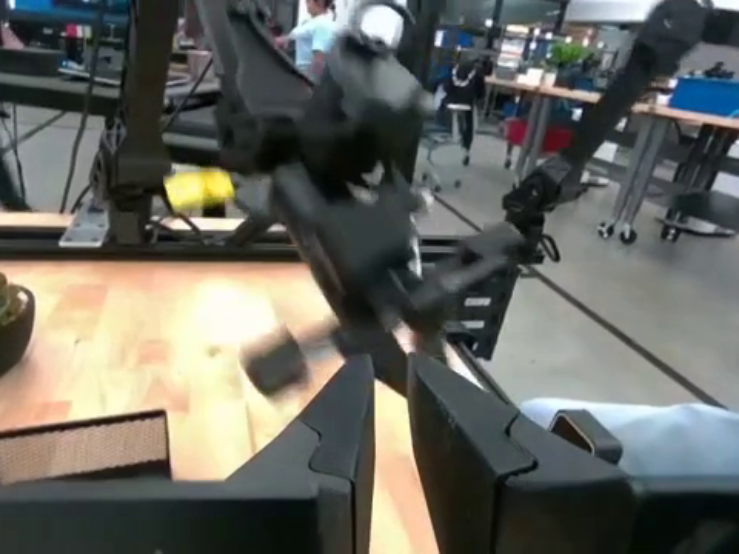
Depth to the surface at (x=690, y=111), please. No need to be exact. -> Around 3.13 m.
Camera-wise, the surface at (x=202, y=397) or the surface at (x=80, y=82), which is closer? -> Pretty sure it's the surface at (x=202, y=397).
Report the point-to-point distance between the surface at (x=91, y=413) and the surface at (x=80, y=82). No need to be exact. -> Close to 0.98 m.
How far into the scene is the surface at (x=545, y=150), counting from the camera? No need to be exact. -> 4.64 m from the camera.
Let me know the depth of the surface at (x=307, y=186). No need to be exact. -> Estimated at 0.31 m.
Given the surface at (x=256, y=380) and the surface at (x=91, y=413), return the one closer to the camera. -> The surface at (x=256, y=380), I think.
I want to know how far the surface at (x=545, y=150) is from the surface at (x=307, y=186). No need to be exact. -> Estimated: 4.76 m.
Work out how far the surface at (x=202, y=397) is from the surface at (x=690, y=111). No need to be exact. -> 3.60 m
